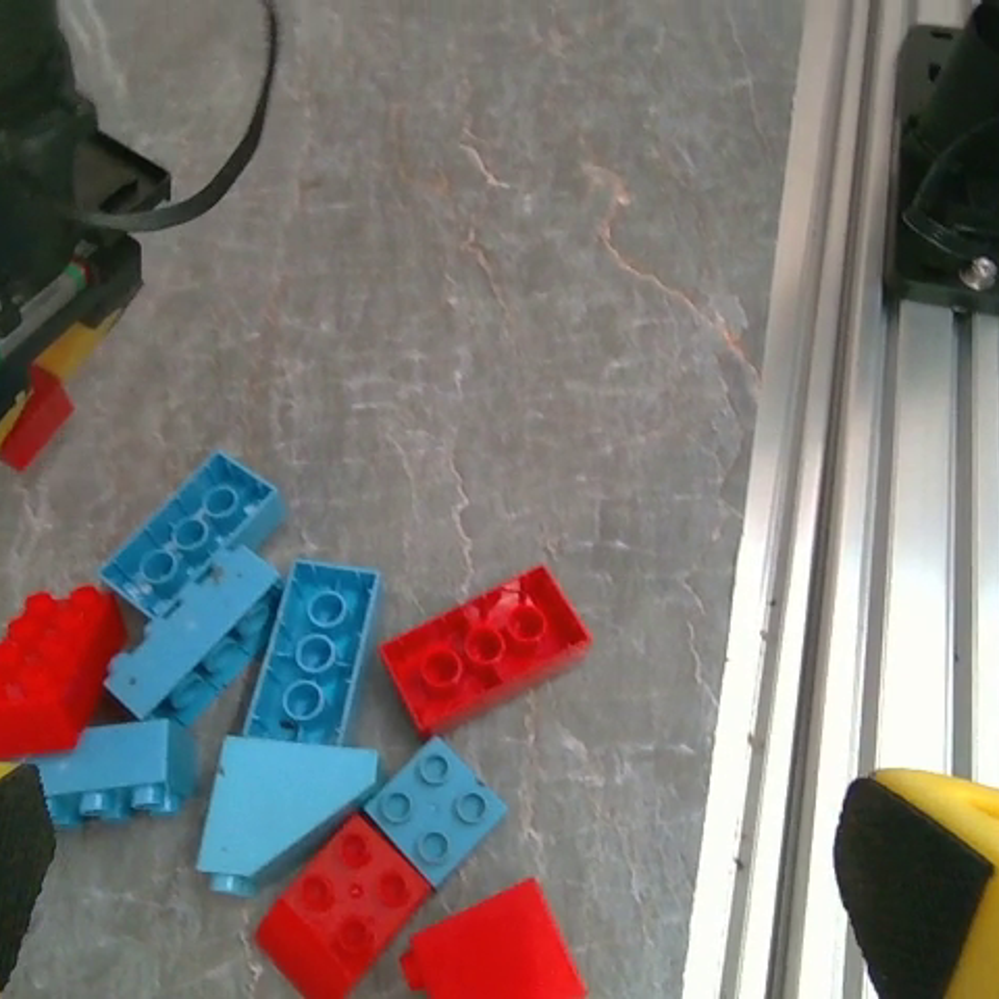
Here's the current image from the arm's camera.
(1) For moving the light blue brick at (436, 810) to the glossy red lego at (500, 644), state the direction in the image: up or down.
Solution: Up
(2) which way from the jaws is the glossy red lego at (500, 644) in the image, right or left?
Solution: Right
(3) Answer right or left: which side of the smooth light blue lego at (306, 692) is the gripper on in the image?
Solution: Right
(4) What is the camera-frame offset (left/right, up/down, forward/back) of the smooth light blue lego at (306, 692) relative to the light blue brick at (436, 810)?
Solution: Left 4.2 centimeters, up 3.1 centimeters, forward 2.1 centimeters
